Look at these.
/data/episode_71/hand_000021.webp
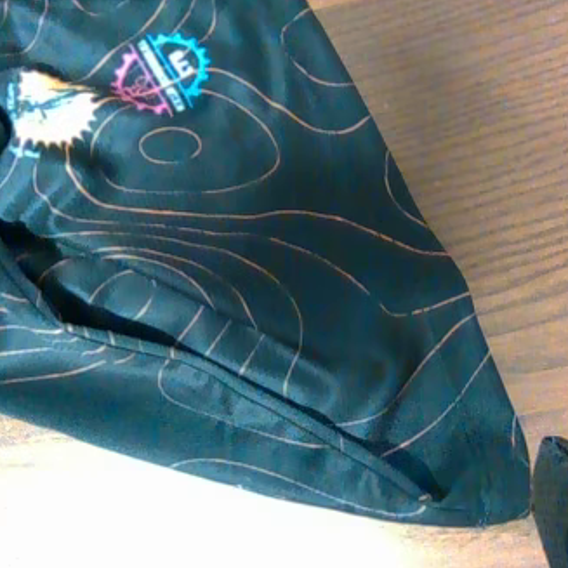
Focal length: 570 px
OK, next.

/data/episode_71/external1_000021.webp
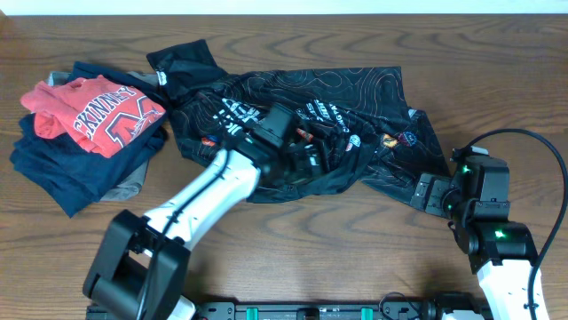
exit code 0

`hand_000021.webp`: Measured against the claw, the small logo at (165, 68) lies left.
